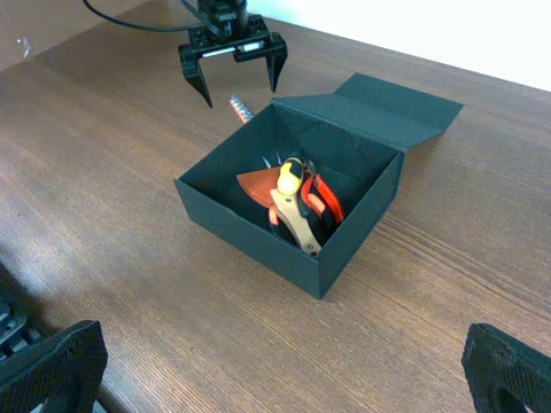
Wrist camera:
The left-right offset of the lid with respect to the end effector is 15 centimeters right.
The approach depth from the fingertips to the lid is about 41 centimeters.
